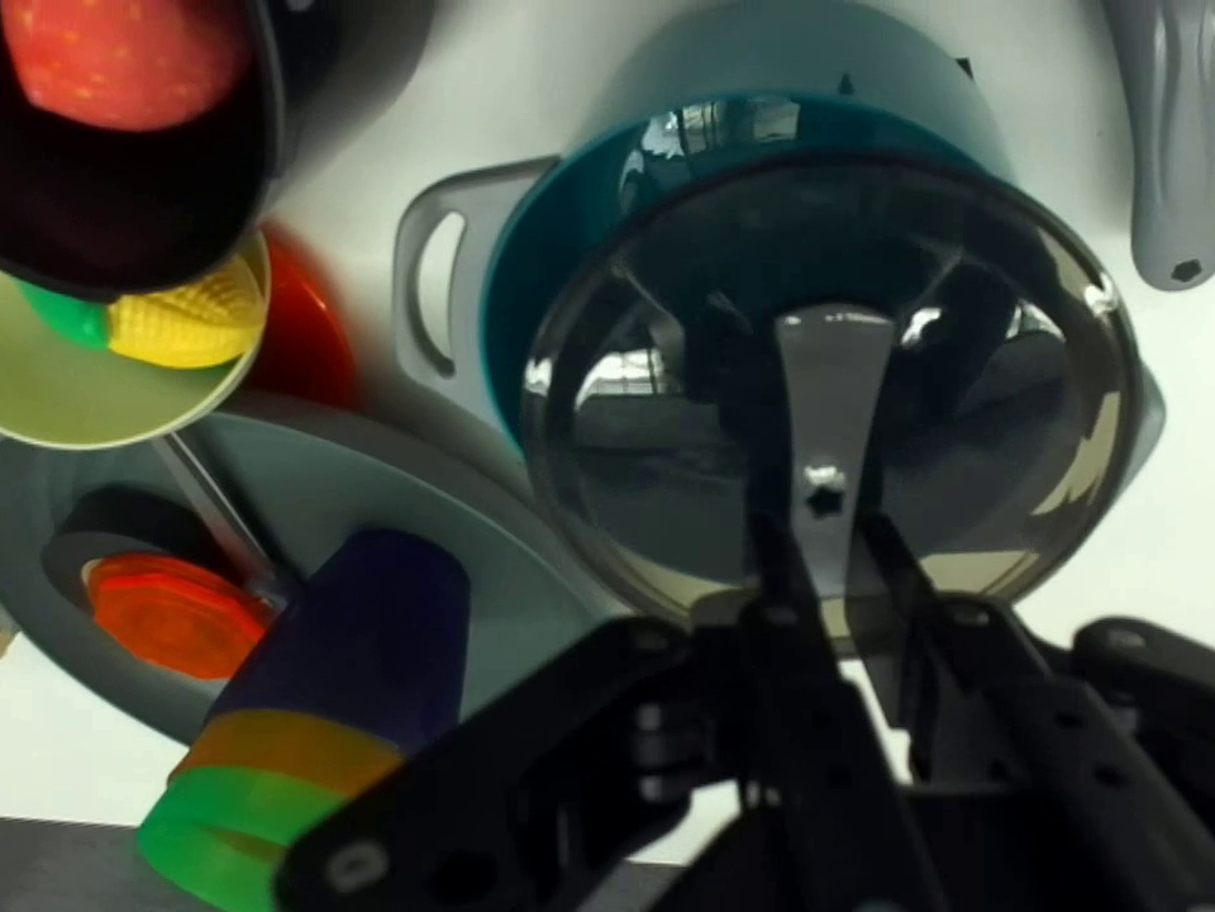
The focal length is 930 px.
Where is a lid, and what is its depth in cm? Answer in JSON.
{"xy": [849, 314], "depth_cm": 15.4}
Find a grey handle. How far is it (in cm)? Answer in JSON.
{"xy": [479, 194], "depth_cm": 16.4}
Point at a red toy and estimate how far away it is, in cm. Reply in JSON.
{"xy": [129, 65], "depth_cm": 19.1}
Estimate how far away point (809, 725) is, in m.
0.097
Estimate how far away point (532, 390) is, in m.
0.170
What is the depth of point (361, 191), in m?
0.261
